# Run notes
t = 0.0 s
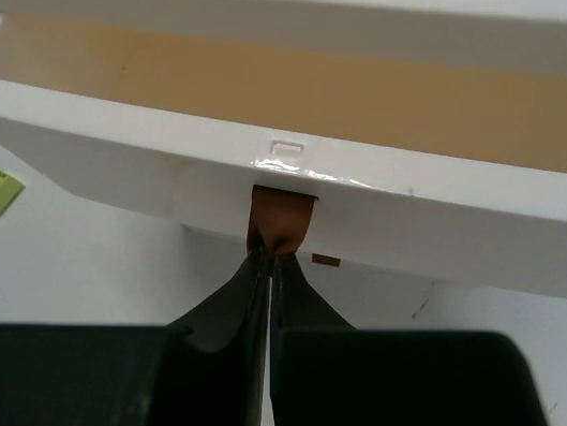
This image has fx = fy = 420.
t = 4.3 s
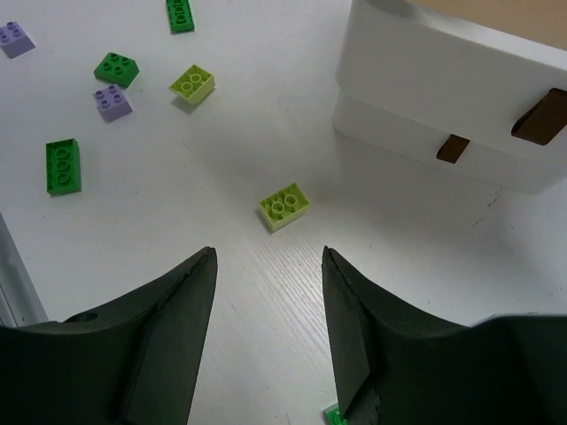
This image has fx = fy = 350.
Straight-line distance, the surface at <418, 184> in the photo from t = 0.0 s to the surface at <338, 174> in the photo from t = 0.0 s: 22 millimeters.
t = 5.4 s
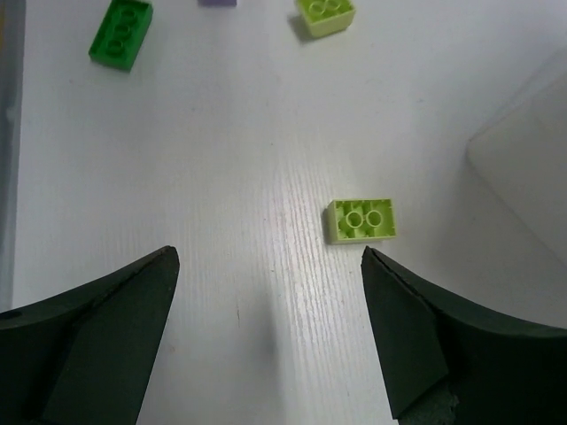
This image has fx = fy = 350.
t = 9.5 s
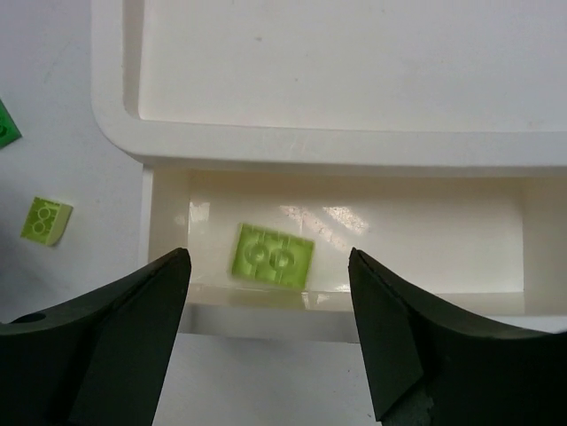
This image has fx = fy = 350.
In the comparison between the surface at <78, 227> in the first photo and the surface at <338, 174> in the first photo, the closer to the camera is the surface at <338, 174> in the first photo.
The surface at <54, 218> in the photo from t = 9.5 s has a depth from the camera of 374 millimeters.
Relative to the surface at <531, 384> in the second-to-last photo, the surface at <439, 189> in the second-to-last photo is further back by 248 millimeters.
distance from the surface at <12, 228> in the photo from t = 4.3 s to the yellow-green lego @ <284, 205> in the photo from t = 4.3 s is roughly 294 millimeters
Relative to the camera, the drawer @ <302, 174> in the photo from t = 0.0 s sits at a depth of 117 millimeters.
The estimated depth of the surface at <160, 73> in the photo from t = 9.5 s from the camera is 155 millimeters.
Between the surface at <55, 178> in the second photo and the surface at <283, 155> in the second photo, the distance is 255 millimeters.
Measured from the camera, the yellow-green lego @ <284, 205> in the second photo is 372 millimeters away.
